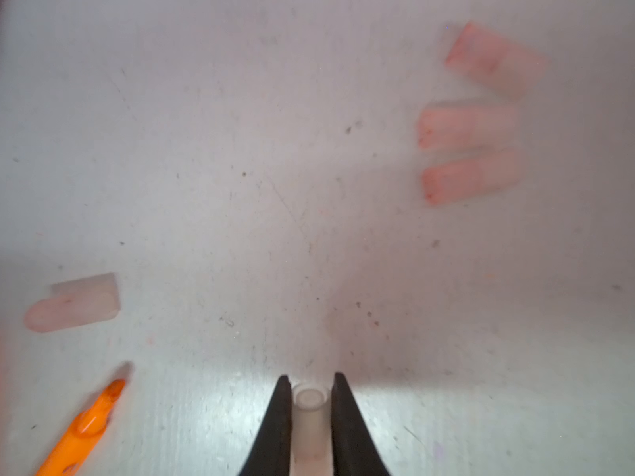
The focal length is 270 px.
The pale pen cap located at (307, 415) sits 0.091 meters from the camera.
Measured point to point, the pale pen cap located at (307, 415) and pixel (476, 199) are 0.109 meters apart.
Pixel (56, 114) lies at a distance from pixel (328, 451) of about 0.195 meters.
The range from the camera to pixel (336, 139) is 0.126 meters.
